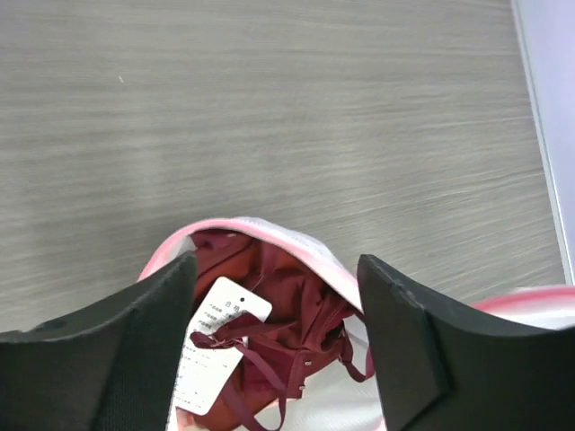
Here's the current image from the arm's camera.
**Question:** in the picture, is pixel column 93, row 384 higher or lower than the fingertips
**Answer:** lower

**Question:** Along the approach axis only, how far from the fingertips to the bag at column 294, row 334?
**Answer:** approx. 1.8 centimetres

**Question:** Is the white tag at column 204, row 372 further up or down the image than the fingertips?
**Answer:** down

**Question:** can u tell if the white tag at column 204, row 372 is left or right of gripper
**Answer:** left

